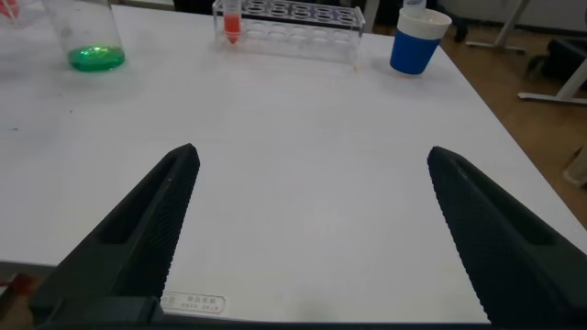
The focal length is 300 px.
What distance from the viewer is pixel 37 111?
0.35m

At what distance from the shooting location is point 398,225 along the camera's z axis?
27.7cm

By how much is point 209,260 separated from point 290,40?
40.4 cm

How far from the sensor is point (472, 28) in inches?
120.21

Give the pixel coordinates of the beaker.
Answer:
[90,41]

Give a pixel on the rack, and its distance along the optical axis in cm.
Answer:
(293, 18), 48.9 cm

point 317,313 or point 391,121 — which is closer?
point 317,313

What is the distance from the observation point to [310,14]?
50.0 centimetres

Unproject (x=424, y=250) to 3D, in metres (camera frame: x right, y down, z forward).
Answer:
(0.117, 0.072, 0.260)

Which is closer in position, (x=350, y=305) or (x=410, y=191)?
(x=350, y=305)

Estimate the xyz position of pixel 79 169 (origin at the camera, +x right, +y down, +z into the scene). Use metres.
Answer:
(-0.209, 0.001, 0.291)

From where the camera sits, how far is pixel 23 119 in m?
0.34

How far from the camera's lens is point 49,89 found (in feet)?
1.26

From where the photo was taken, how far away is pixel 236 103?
40.0cm

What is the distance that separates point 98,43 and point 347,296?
445 mm

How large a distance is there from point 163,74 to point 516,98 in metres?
2.40

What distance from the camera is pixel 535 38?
3032 mm

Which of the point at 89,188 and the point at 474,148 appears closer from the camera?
the point at 89,188

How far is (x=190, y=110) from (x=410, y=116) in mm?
297
